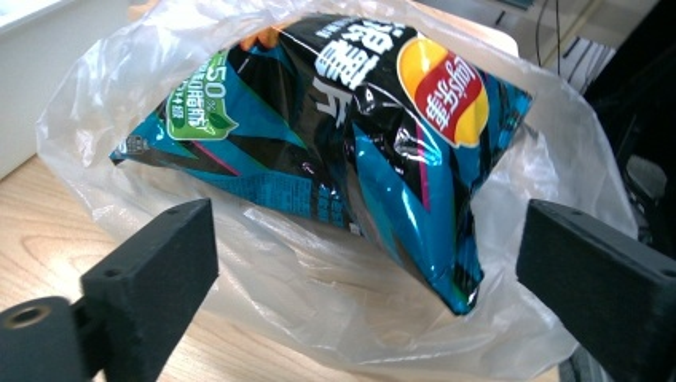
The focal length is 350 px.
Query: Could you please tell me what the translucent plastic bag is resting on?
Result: A light wood-grain surface
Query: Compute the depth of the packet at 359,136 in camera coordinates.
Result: 0.146 m or so.
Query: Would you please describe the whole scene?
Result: A shiny snack packet with Chinese lettering lies in a translucent plastic bag on a light wood-grain surface. Two dark gripper fingers reach in from the left and right sides. Some dark items and cables can be seen in the background.
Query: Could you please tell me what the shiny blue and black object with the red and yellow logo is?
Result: A bag of chips
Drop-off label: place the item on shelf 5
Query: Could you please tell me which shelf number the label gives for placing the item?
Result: Shelf 5
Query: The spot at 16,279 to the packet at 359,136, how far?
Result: Around 0.178 m, point to point.
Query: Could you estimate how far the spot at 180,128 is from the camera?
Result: It's about 0.179 m away.
